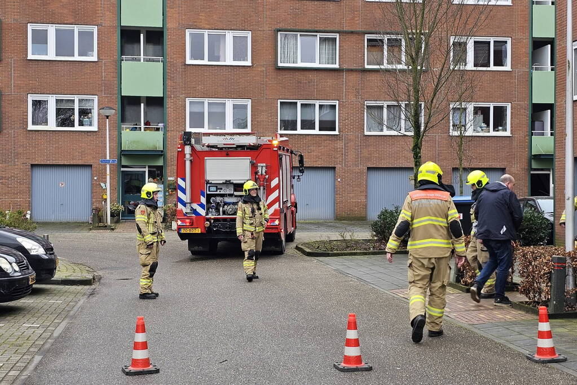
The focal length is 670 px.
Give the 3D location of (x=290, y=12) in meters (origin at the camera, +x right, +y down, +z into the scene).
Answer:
(0.09, -7.56, 28.09)

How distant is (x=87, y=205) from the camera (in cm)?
2733

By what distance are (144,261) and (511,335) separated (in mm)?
5519

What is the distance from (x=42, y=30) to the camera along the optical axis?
2677 centimetres

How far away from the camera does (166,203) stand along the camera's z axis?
27.5 m

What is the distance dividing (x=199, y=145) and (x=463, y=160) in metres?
16.0

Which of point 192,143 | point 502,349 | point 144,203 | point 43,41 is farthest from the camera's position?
point 43,41

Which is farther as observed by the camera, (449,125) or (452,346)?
(449,125)

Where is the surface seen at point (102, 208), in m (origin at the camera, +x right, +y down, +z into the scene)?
(-7.38, 0.65, 26.59)

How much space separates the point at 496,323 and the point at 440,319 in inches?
43.4

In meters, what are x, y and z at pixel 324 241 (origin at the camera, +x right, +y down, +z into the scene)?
(0.96, 1.31, 17.80)

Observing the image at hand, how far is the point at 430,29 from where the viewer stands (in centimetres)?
1678

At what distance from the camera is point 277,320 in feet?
27.5

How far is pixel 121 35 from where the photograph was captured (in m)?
28.2

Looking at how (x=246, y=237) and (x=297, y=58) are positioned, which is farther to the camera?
(x=297, y=58)

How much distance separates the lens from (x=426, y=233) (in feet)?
24.1

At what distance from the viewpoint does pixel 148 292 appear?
10312 mm

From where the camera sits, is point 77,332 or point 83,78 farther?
point 83,78

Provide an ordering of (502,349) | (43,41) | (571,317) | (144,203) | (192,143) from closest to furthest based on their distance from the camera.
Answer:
1. (502,349)
2. (571,317)
3. (144,203)
4. (192,143)
5. (43,41)

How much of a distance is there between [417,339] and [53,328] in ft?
14.3

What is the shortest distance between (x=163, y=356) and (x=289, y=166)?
11.4m

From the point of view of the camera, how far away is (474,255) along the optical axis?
1020 centimetres

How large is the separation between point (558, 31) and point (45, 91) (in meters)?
19.4
